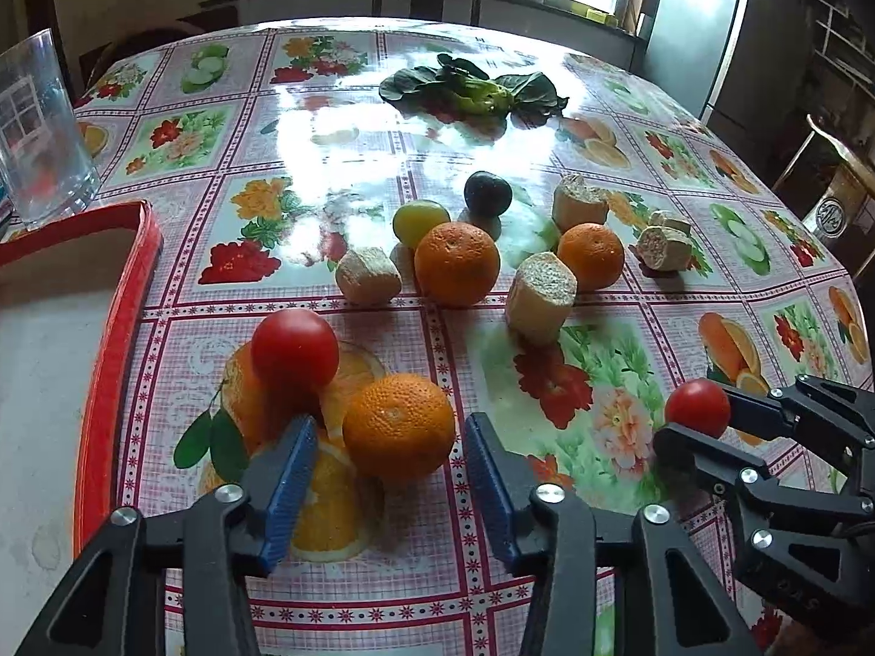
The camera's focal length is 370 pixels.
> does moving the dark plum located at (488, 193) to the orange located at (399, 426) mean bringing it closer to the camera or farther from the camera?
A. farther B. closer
B
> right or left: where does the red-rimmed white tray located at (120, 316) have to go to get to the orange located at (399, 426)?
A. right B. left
A
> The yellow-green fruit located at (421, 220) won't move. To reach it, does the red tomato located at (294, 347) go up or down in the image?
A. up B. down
A
